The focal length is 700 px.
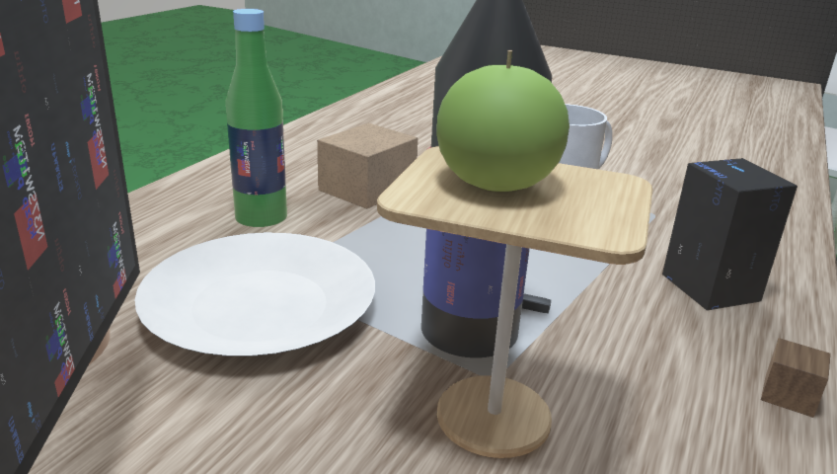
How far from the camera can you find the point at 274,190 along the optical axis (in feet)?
2.58

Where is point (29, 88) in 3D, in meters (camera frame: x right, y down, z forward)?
(-0.180, -0.069, 0.326)

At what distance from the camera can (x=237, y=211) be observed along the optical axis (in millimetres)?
798

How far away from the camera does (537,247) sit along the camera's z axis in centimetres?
39.0

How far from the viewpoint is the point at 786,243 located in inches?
32.25

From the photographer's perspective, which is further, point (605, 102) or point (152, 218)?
point (605, 102)

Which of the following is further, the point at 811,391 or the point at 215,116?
the point at 215,116

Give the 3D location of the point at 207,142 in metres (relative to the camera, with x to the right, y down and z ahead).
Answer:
(-0.969, -0.433, 3.230)

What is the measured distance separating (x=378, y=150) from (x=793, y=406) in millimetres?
505

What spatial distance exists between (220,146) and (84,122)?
291.1 centimetres

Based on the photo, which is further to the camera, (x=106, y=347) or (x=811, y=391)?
(x=106, y=347)

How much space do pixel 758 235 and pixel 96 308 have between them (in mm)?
563

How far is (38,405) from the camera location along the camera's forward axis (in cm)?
33.8

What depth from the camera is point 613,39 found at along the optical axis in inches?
66.14

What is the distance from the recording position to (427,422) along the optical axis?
52.3cm

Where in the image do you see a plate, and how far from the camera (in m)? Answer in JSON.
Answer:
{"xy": [255, 293], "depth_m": 0.663}

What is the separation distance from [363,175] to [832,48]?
1.19m

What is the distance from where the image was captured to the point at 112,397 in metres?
0.53
